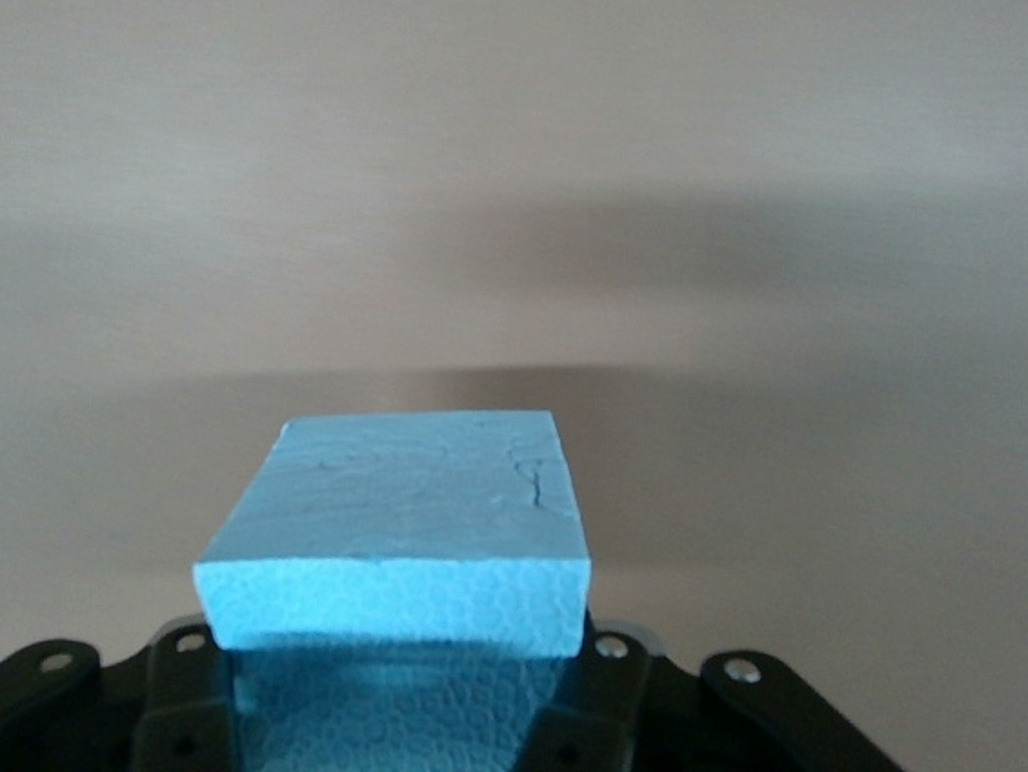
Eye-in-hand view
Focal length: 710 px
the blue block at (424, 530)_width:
62 mm
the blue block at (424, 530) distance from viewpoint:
119 mm
